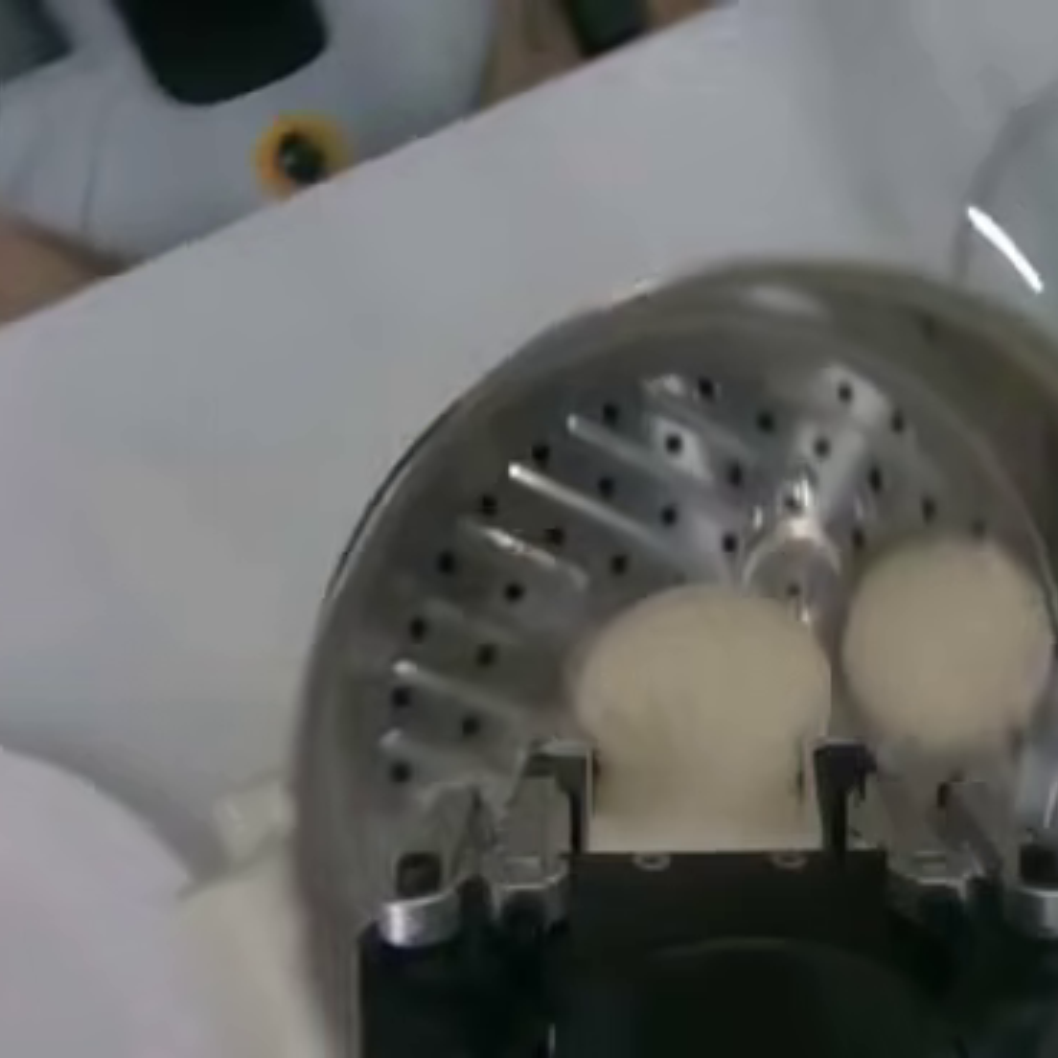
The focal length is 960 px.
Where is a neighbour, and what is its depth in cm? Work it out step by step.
Pixel: (947, 633)
Endpoints: (902, 740), (993, 545)
Size in pixels = √((993 − 902)² + (740 − 545)²) = 215 px
Real size ≈ 7.4 cm
Depth = focal length × real size ÷ size in pixels = 960 × 7.4 ÷ 215 = 33.0 cm
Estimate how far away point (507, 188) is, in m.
0.463
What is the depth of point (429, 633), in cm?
30.6
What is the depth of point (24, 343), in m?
0.406
